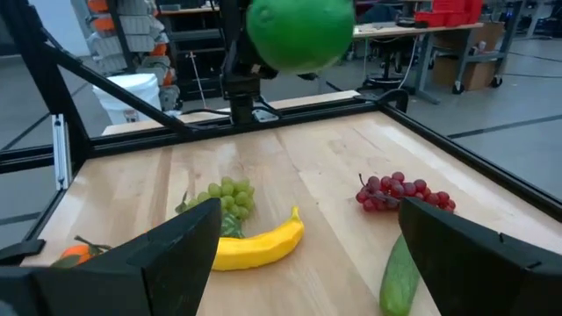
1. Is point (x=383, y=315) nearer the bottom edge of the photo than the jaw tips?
Yes.
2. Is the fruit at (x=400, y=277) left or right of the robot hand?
Right.
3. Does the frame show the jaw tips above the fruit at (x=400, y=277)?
Yes.
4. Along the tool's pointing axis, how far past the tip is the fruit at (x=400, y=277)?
0.133 m.
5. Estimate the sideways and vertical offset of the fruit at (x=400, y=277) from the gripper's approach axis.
Right: 0.111 m, down: 0.160 m.
